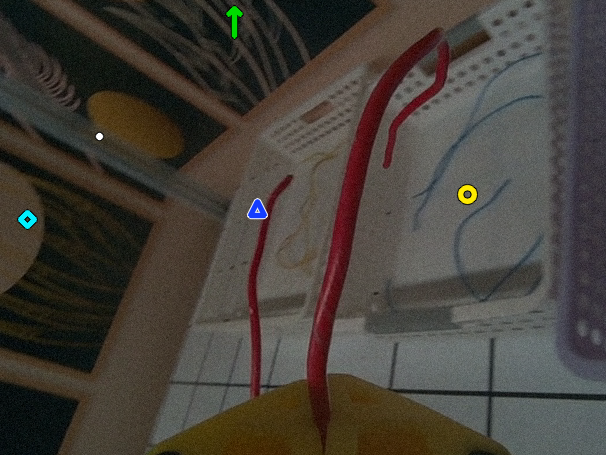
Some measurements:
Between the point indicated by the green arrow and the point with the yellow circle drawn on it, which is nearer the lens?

the point with the yellow circle drawn on it

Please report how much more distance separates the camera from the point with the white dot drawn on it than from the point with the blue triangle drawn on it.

about 14.0 cm

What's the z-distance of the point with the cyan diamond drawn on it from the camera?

about 79.8 cm

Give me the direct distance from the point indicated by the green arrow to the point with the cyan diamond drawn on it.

about 51.6 cm

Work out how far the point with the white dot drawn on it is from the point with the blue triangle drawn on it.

about 37.4 cm

